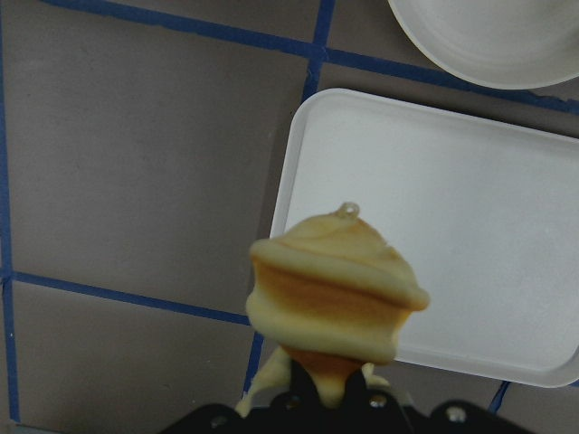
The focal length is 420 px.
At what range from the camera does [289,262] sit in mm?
115

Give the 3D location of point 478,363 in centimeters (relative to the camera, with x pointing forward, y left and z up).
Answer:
(39.1, -17.4, -13.6)

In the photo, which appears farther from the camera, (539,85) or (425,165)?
(425,165)

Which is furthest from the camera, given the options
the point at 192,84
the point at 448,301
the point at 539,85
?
the point at 448,301

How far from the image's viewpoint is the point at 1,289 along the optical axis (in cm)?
39.2

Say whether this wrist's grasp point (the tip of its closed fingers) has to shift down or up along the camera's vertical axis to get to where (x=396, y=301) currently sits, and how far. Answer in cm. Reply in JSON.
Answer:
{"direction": "up", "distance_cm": 3.4}

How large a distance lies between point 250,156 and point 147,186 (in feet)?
0.294

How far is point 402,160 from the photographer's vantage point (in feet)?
1.076

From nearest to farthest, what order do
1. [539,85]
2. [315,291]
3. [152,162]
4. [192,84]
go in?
[315,291] < [539,85] < [192,84] < [152,162]

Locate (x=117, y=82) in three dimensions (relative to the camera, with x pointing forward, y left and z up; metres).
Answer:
(0.319, 0.132, 0.102)

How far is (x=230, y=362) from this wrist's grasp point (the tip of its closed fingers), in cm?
27.2

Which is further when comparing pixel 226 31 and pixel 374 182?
pixel 374 182

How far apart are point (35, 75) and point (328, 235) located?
30.8 cm

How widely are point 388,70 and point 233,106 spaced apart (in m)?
0.118

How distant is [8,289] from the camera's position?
0.392 meters

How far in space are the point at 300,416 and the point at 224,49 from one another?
0.269m

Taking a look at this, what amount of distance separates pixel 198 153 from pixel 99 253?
13.3 cm

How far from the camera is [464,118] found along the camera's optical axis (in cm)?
30.7

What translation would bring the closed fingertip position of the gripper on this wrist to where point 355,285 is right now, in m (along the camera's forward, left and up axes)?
(-0.046, -0.005, 0.039)

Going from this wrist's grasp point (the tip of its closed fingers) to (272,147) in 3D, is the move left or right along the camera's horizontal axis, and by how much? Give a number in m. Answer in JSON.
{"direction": "left", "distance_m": 0.026}

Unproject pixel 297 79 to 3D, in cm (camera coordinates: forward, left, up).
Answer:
(31.2, -0.4, 10.2)

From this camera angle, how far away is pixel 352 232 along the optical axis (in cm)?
12.1

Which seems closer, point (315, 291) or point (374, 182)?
point (315, 291)

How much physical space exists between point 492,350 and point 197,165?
1.023 feet

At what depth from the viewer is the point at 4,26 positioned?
1.012 feet

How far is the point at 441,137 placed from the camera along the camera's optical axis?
0.320 metres

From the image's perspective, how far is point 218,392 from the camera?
0.424m
